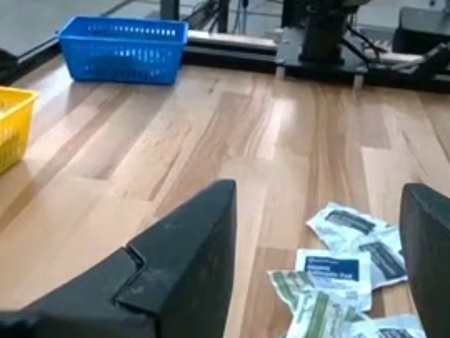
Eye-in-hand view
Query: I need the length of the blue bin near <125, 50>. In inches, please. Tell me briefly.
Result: The true length of the blue bin near <125, 50>, not its pixel size, is 6 inches.
